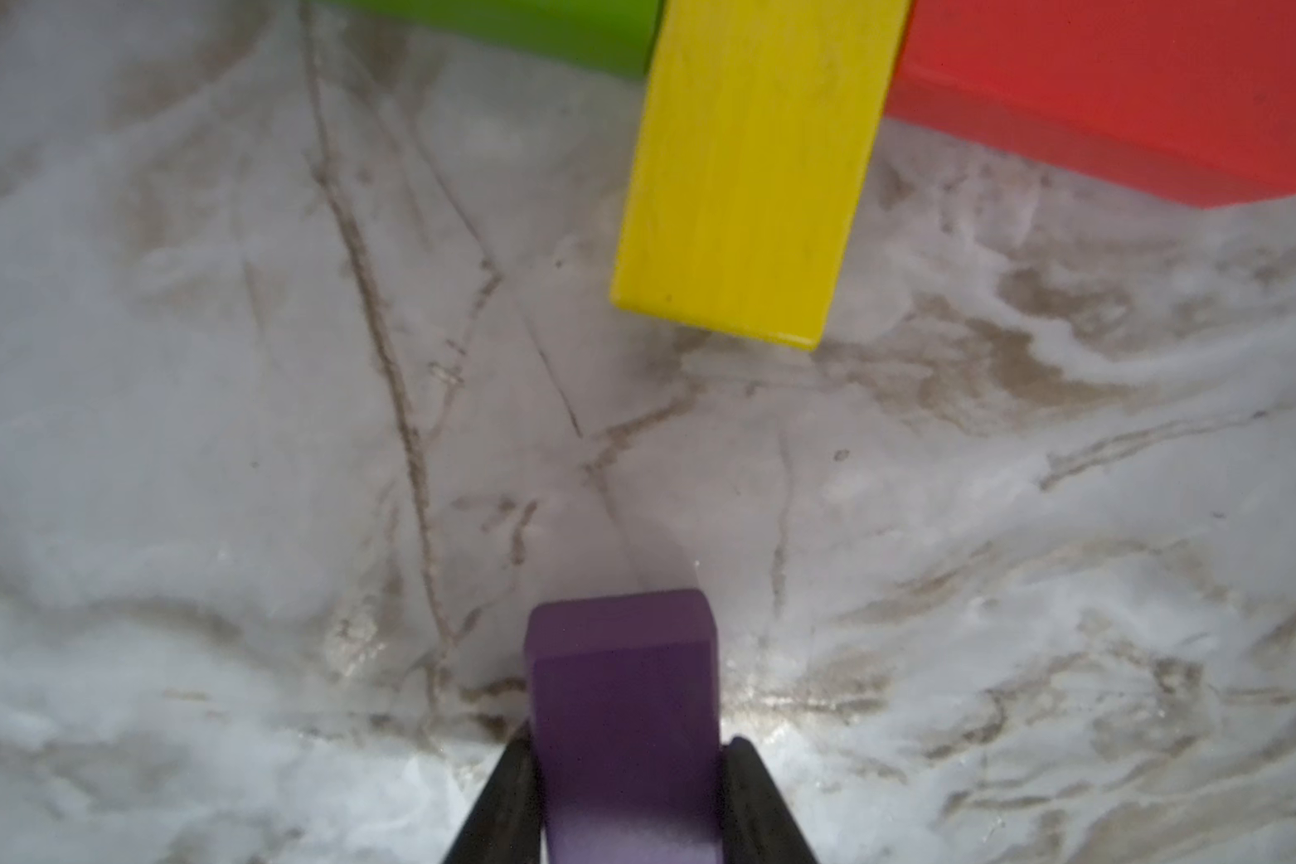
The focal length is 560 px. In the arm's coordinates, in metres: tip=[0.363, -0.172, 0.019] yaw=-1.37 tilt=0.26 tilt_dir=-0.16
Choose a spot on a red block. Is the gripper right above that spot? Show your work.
Red block: at (1159, 63)
Spot straight below the gripper: (632, 765)
Error right in the picture ≈ 0.065 m
Error up in the picture ≈ 0.099 m
Picture right, in the arm's axes = (cos(yaw), sin(yaw)) = (cos(-1.37), sin(-1.37)) = (0.199, -0.980)
Picture up, in the arm's axes = (-sin(yaw), cos(yaw)) = (0.980, 0.199)
Move = error right × picture right + error up × picture up = 0.065 × (0.199, -0.980) + 0.099 × (0.980, 0.199) = (0.110, -0.044) m
Goal = tip + move = (0.363, -0.172) + (0.110, -0.044) = (0.473, -0.216) m
Length of the move = √(0.110² + (-0.044)²) = 0.118 m
Lined up (within 0.02 m)? 0.118 ≥ 0.02, so no
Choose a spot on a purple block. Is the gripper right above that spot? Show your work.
Purple block: at (623, 667)
Spot straight below the gripper: (632, 765)
Error right in the picture ≈ -0.002 m
Error up in the picture ≈ 0.023 m
Picture right, in the arm's axes = (cos(yaw), sin(yaw)) = (cos(-1.37), sin(-1.37)) = (0.199, -0.980)
Picture up, in the arm's axes = (-sin(yaw), cos(yaw)) = (0.980, 0.199)
Move = error right × picture right + error up × picture up = -0.002 × (0.199, -0.980) + 0.023 × (0.980, 0.199) = (0.022, 0.007) m
Goal = tip + move = (0.363, -0.172) + (0.022, 0.007) = (0.385, -0.165) m
Length of the move = √(0.022² + 0.007²) = 0.023 m
Lined up (within 0.02 m)? 0.023 ≥ 0.02, so no
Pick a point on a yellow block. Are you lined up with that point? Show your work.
Yellow block: at (783, 7)
Spot straight below the gripper: (632, 765)
Error right in the picture ≈ 0.017 m
Error up in the picture ≈ 0.104 m
Picture right, in the arm's axes = (cos(yaw), sin(yaw)) = (cos(-1.37), sin(-1.37)) = (0.199, -0.980)
Picture up, in the arm's axes = (-sin(yaw), cos(yaw)) = (0.980, 0.199)
Move = error right × picture right + error up × picture up = 0.017 × (0.199, -0.980) + 0.104 × (0.980, 0.199) = (0.105, 0.004) m
Goal = tip + move = (0.363, -0.172) + (0.105, 0.004) = (0.468, -0.168) m
Length of the move = √(0.105² + 0.004²) = 0.105 m
Lined up (within 0.02 m)? 0.105 ≥ 0.02, so no
